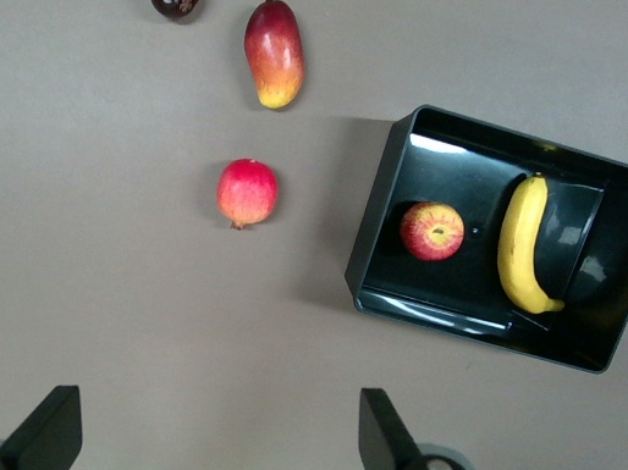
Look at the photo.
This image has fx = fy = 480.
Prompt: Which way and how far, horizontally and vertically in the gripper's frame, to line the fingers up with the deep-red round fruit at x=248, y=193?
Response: 0.8 cm right; 7.4 cm up

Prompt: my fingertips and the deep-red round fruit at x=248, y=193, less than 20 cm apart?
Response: nope

